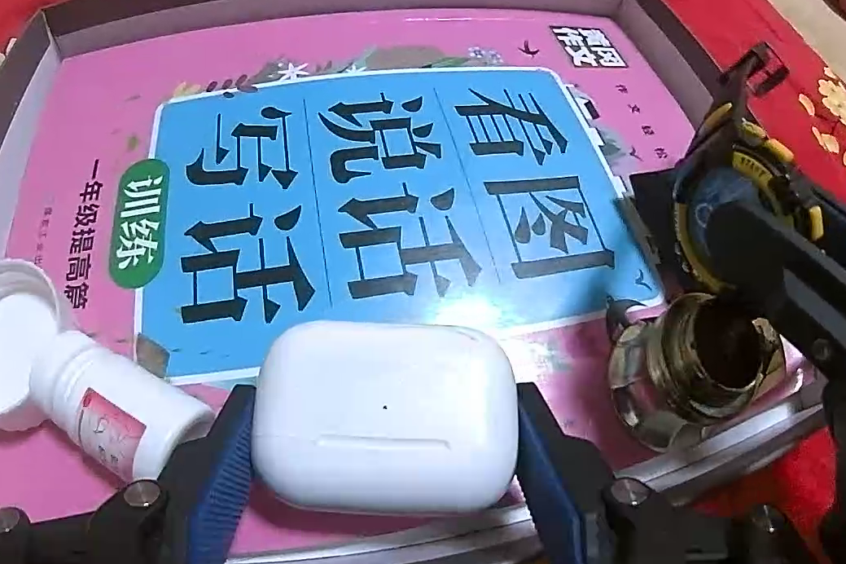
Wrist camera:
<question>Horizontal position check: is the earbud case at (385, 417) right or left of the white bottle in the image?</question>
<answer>Right.</answer>
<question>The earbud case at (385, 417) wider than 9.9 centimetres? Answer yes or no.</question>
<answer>No.</answer>
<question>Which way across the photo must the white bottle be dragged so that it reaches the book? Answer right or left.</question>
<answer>Right.</answer>
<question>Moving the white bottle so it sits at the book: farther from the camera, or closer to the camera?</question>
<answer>Farther.</answer>
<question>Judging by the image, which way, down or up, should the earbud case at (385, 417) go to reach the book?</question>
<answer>Up.</answer>
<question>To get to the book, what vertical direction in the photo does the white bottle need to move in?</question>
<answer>Up.</answer>
